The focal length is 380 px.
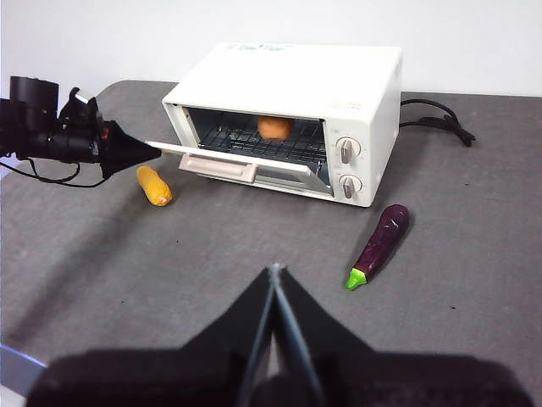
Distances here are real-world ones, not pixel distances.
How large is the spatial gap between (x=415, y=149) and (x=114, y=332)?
62.7cm

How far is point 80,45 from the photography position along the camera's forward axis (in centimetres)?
112.0

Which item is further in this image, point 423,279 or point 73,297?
point 73,297

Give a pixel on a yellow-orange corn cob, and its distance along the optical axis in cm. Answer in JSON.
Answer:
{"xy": [154, 186], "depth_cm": 75.2}

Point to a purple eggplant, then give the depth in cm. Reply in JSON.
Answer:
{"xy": [381, 244], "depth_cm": 57.8}

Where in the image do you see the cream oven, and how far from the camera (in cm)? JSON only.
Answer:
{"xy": [296, 71], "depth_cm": 63.3}

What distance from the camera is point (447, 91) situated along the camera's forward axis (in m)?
0.866

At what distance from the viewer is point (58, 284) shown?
0.669 meters

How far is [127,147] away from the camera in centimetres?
61.3

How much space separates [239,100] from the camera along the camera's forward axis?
1.979 ft

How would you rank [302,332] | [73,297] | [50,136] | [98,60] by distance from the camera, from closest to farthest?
[302,332] → [50,136] → [73,297] → [98,60]

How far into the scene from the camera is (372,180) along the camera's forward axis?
0.607 meters

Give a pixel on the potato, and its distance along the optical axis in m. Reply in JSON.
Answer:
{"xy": [273, 127], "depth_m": 0.621}

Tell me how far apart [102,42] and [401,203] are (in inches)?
37.20

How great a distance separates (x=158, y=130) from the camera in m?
0.952

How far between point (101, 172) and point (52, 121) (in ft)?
1.082

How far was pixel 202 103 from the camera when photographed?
61.6 centimetres

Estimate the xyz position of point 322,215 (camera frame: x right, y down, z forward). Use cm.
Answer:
(7.9, 2.4, 68.0)

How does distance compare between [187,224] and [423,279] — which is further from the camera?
[187,224]

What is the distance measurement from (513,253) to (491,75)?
428 millimetres

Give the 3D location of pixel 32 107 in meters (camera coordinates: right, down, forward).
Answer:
(-0.338, -0.131, 0.528)
